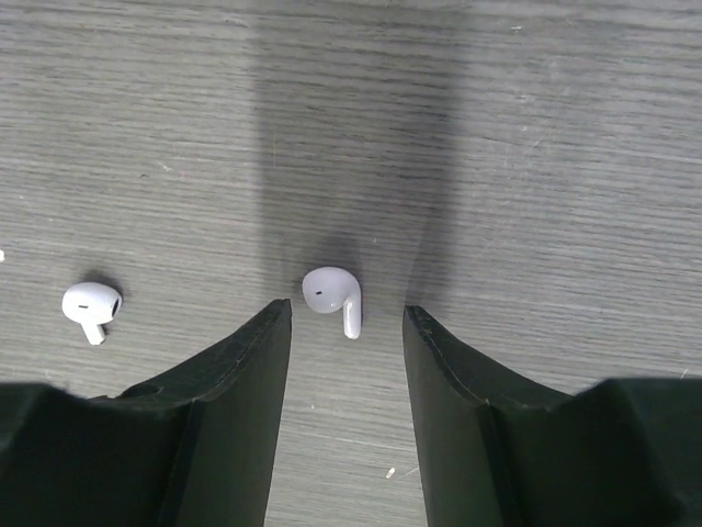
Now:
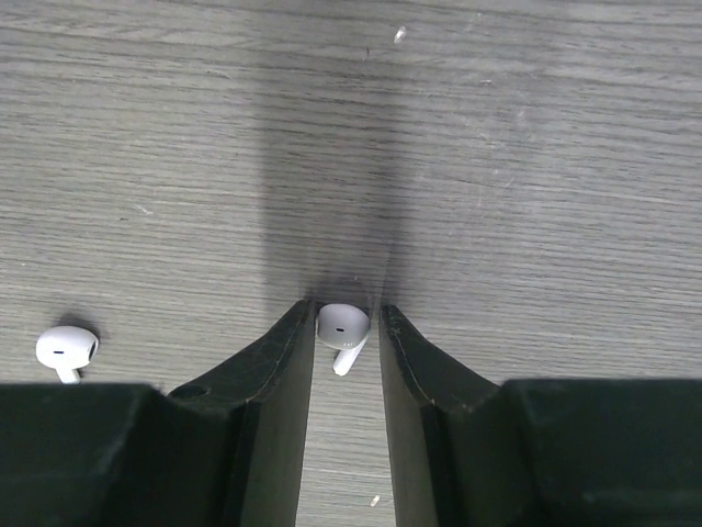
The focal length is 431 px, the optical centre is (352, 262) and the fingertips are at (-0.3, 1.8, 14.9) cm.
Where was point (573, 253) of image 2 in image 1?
[606, 219]
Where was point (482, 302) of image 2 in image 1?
[506, 270]
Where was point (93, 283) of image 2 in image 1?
[116, 241]
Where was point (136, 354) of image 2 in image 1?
[157, 313]
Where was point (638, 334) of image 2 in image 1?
[676, 310]
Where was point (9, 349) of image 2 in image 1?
[39, 304]
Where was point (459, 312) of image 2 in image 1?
[481, 280]
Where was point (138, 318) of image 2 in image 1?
[159, 277]
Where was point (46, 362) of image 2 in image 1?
[72, 317]
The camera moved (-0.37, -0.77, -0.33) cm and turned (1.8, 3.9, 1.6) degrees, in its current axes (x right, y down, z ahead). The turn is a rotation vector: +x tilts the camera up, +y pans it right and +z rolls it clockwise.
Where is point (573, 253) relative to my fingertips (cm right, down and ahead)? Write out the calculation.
In image 1: (606, 219)
Lens distortion: small
Without the rotation = (606, 219) rotated by (-1.8, -3.9, -1.6) degrees = (566, 228)
Disparity in y = 228 - 253 = -25 px
Pixels from centre = 228 - 262 = -34 px
Depth = (focal length × move down - pixels from centre × move ahead) / disparity = (431 × (-0.77) - (-34) × (-0.33)) / (-25) = (-331.87 - 11.22) / (-25) = -343.09 / (-25) = 13.7 cm
Right of the camera = (x - centre x) × depth / focal length = (573 - 352) × 13.7 / 431 = 7.0 cm
Down from the camera = (y - centre y) × depth / focal length = (253 - 262) × 13.7 / 431 = -0.3 cm
Offset = (right, down, depth) - fingertips = (7.0, -0.3, 13.7) - (-0.3, 1.8, 14.9) = (7.3, -2.1, -1.2) cm
If I closed now, would that point be between the fingertips? no
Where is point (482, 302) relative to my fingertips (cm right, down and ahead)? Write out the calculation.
In image 1: (506, 270)
Lens distortion: small
Without the rotation = (506, 270) rotated by (-1.8, -3.9, -1.6) degrees = (474, 279)
Disparity in y = 279 - 302 = -23 px
Pixels from centre = 279 - 262 = 17 px
Depth = (focal length × move down - pixels from centre × move ahead) / disparity = (431 × (-0.77) - 17 × (-0.33)) / (-23) = (-331.87 - (-5.61)) / (-23) = -326.26 / (-23) = 14.2 cm
Right of the camera = (x - centre x) × depth / focal length = (482 - 352) × 14.2 / 431 = 4.3 cm
Down from the camera = (y - centre y) × depth / focal length = (302 - 262) × 14.2 / 431 = 1.3 cm
Offset = (right, down, depth) - fingertips = (4.3, 1.3, 14.2) - (-0.3, 1.8, 14.9) = (4.6, -0.5, -0.7) cm
If I closed now, would that point be between the fingertips? maybe
